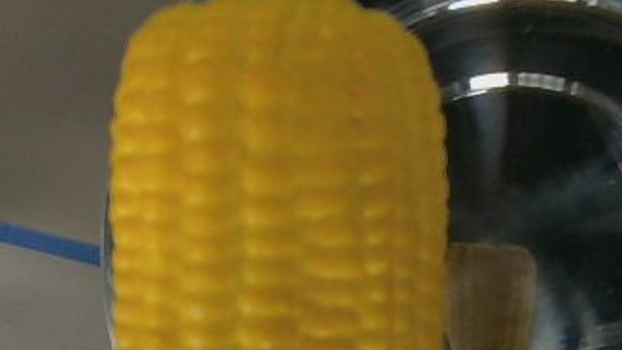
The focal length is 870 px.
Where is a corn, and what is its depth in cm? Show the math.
Position in the image: (278, 184)
Edges: (116, 331), (441, 331)
Apparent size = 441 - 116 = 325 px
Physical size: about 5.0 cm
Distance from the camera = focal length * physical size / apparent size = 870 * 5.0 / 325 = 13.4 cm
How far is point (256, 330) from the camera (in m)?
0.124
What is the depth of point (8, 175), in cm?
46.5
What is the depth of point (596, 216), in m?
0.324
